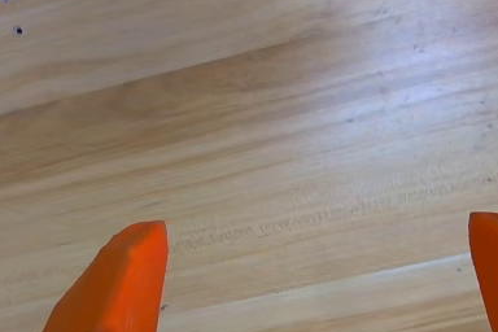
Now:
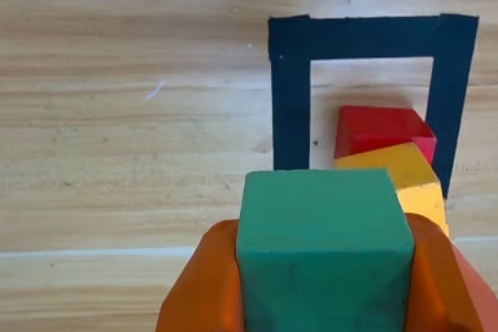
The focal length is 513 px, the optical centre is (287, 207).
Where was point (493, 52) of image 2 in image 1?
out of view
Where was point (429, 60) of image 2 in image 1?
out of view
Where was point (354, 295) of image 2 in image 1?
out of view
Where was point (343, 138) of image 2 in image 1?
out of view
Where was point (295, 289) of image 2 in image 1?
out of view
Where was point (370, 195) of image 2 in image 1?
out of view
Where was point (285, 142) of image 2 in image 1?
out of view
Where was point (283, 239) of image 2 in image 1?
out of view
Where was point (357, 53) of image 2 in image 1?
out of view
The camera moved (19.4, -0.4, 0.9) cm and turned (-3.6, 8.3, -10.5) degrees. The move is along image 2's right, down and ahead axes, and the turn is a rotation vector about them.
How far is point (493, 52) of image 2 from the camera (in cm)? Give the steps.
Match in image 1: out of view, so can't triangulate
Depth by eye ≈ 25.7 cm
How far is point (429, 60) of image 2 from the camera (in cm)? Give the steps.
Match in image 1: out of view, so can't triangulate
Depth by eye ≈ 25.8 cm
